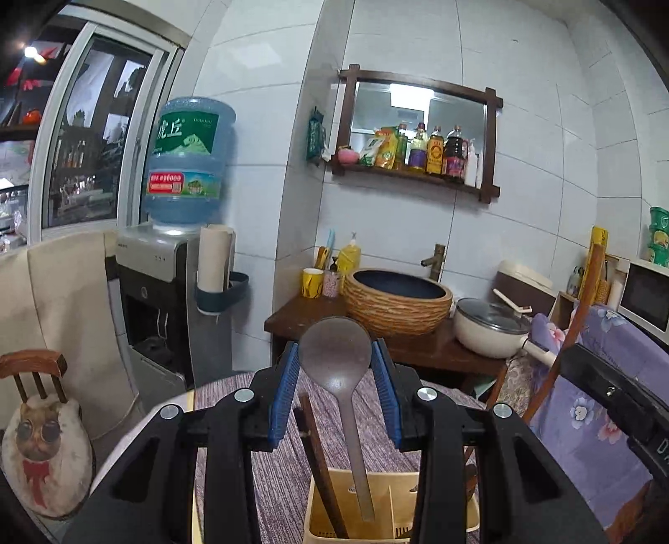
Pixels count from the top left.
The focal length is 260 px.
**Question:** Estimate the extra distance from the camera to the spot at <339, 308> compared with the lidded pot at pixel <489, 327>. (in centimeters)
**Answer:** 31.7 centimeters

**Question:** How much larger is the depth of the woven basin at pixel <397, 301> than that of the grey spoon at pixel <335, 347>? (in centimeters)
**Answer:** 59.3 centimeters

**Question:** How much farther from the viewer is the spot at <357, 188> than the wooden counter at pixel <439, 356>? (in centimeters)
**Answer:** 38.7 centimeters

**Question:** Do you think the spot at <321, 467> or the spot at <353, 316> is closer to the camera?
**Answer:** The spot at <321, 467>

**Question:** From this vantage point, how far off is the spot at <295, 70>? (in centimeters)
**Answer:** 62.4 centimeters

